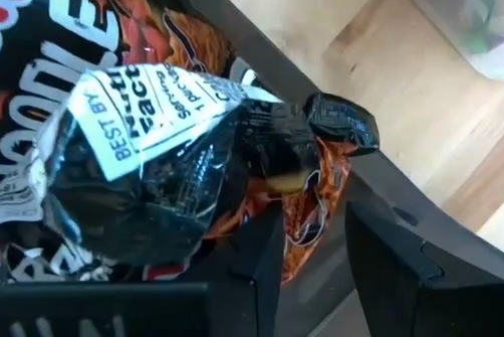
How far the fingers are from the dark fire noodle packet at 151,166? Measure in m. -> The gap is 0.058 meters.
